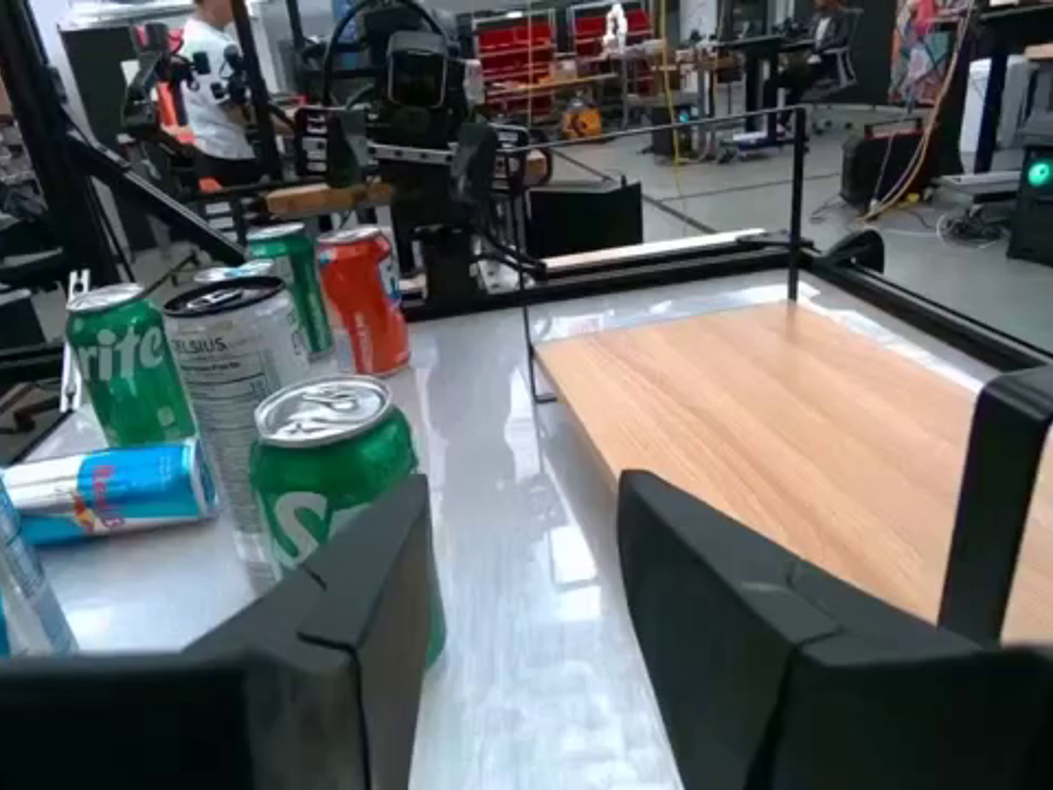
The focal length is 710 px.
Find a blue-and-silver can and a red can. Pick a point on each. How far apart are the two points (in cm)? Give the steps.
Blue-and-silver can: at (121, 490), depth ~ 40.5 cm
Red can: at (360, 275), depth ~ 58.8 cm
Offset across the image ~ 19.2 cm
Depth offset = 58.8 - 40.5 = 18.3 cm
Total distance = sqrt(offset across the image**2 + depth offset**2) = sqrt(19.2**2 + 18.3**2) = 26.5 cm
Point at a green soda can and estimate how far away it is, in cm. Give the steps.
Position in the image: (332, 450)
Edge pixels: (258, 501), (389, 398)
Span in pixels = sqrt((389 - 258)**2 + (501 - 398)**2) = 167 px
True span ~ 6.0 cm
Depth = focal length * true span / span in pixels = 710 * 6.0 / 167 = 25.5 cm
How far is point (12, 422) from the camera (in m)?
0.70
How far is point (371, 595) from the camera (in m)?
0.07
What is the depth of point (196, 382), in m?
0.30
